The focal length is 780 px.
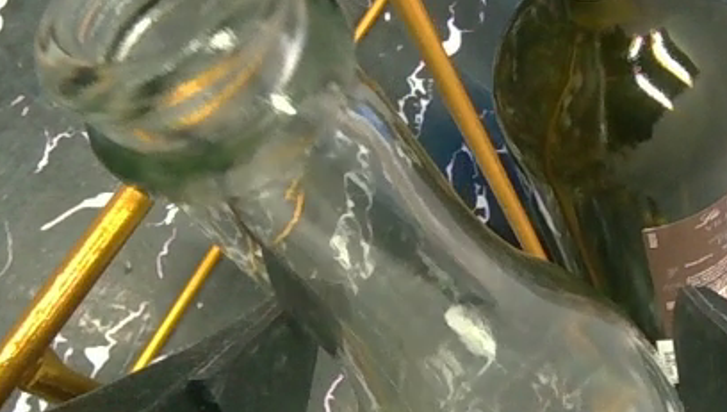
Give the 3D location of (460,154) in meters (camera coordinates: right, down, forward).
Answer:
(0.045, -0.024, 0.352)

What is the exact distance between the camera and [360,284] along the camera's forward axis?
11.5cm

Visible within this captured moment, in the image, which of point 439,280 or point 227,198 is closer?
point 227,198

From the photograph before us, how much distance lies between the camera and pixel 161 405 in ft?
0.308

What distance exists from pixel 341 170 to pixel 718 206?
135mm

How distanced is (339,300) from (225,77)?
0.149 ft

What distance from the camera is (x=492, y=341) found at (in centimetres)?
14.0

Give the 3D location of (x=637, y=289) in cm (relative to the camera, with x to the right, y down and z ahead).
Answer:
(8.2, 2.5, 22.3)

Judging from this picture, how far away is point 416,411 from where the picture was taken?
139 millimetres

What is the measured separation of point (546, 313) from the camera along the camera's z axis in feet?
0.491

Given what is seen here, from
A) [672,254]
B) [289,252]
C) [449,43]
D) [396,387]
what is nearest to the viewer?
[289,252]

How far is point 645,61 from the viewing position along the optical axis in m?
0.170

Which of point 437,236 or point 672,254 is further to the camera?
point 672,254

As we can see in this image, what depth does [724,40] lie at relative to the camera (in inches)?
6.87

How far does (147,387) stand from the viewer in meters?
0.102

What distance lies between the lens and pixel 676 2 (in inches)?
6.59

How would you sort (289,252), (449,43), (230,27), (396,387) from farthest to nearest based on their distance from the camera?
(449,43) → (396,387) → (289,252) → (230,27)

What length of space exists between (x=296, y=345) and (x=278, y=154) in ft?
0.194

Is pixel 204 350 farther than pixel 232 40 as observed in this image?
Yes

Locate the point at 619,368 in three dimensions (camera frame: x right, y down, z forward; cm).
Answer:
(5.8, 3.7, 16.8)

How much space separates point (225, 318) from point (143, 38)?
0.245m

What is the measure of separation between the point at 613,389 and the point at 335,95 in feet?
0.359
